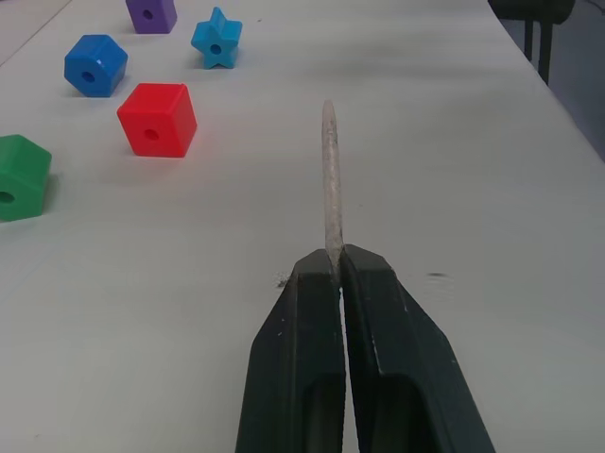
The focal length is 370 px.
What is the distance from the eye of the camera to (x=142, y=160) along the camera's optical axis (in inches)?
8.21

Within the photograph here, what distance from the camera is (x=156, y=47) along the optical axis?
0.961 feet

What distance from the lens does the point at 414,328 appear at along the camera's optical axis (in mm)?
67

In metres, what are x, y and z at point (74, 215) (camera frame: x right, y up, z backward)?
(-0.114, 0.004, -0.185)

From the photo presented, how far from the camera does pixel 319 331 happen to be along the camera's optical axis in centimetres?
6.5

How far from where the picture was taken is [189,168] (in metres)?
0.204

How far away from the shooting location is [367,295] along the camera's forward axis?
71mm

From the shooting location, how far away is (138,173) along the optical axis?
203 millimetres

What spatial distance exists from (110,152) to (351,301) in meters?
0.193

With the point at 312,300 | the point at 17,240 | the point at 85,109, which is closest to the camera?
the point at 312,300

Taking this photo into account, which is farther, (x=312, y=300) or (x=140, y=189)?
(x=140, y=189)

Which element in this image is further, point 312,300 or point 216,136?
point 216,136

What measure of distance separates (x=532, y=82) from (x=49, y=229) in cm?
30.3

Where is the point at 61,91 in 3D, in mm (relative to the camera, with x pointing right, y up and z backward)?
(-167, 93, -256)

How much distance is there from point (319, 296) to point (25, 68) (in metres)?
0.326

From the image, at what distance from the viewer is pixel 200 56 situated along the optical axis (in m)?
0.282

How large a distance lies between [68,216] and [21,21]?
0.264m

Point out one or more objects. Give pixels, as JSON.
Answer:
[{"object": "lace", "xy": [329, 179]}]
